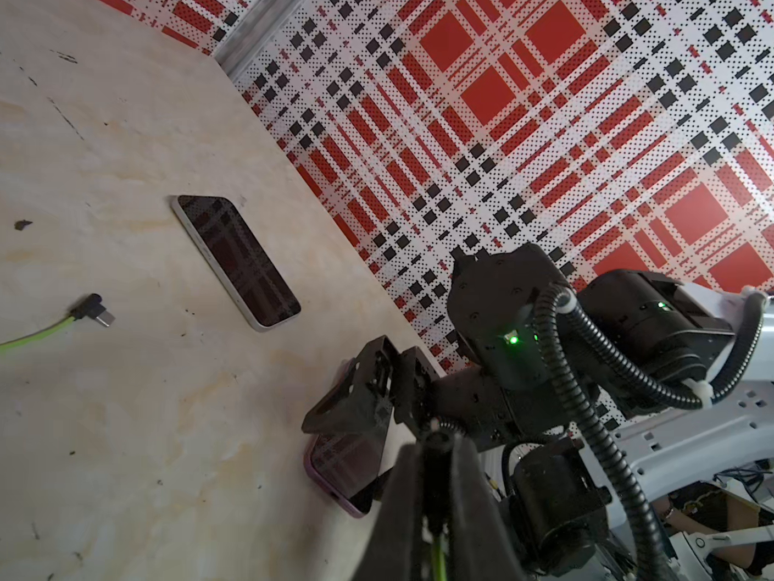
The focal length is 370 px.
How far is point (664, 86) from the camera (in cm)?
59.4
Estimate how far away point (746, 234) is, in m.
0.594
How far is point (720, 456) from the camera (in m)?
0.341
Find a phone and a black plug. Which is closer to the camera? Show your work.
Phone: pixel (213, 222), depth: about 37.4 cm
Black plug: pixel (89, 307), depth: about 23.2 cm
Comparison: 23.2 < 37.4
Closer to the camera: black plug
